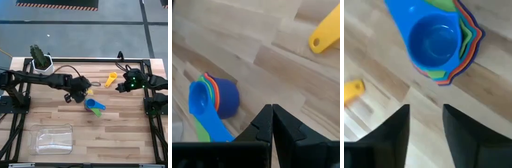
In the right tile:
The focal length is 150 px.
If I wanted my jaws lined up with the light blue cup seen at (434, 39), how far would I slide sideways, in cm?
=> right: 1.2cm
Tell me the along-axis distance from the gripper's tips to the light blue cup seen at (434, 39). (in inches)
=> about 3.0in
